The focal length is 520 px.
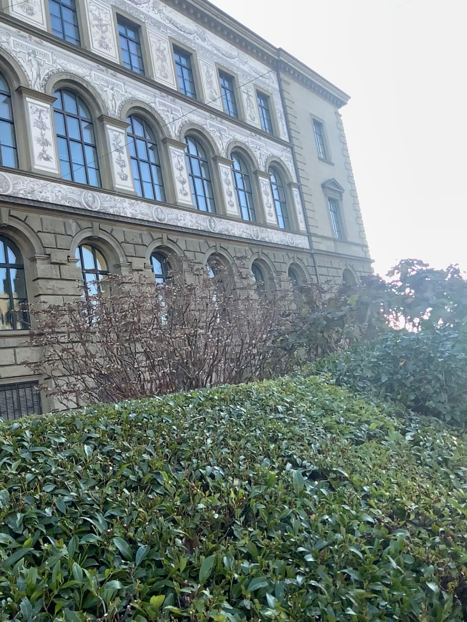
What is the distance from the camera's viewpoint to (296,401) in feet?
9.65

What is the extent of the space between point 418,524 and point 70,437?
133 cm

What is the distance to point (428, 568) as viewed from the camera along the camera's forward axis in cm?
162

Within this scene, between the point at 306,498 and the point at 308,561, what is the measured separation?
0.35m

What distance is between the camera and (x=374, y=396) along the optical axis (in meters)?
3.47

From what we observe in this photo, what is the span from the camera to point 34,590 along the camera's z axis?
3.95ft

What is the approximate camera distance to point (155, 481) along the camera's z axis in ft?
5.79

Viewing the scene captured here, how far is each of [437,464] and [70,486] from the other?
5.89ft

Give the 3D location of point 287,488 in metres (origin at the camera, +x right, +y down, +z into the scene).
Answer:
(0.20, 0.68, 1.90)

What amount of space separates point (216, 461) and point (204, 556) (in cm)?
57

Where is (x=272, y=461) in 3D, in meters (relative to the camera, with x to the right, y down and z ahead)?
(0.16, 0.64, 2.09)

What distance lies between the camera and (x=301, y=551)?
5.06ft

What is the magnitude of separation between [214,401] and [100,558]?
145 centimetres

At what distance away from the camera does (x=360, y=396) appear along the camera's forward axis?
3398mm

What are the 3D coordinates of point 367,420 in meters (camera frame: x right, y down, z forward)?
(0.76, 0.65, 2.90)

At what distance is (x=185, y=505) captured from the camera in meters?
1.66

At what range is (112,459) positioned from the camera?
185 cm
